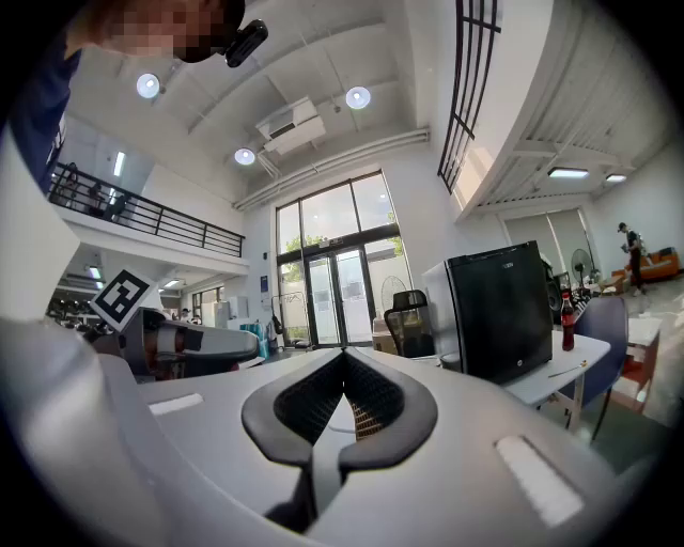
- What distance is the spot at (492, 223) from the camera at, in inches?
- About 101.0 in from the camera.
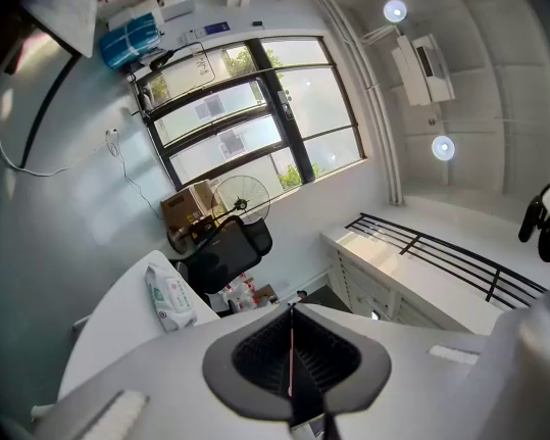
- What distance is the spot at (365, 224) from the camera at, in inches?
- About 123.7 in from the camera.
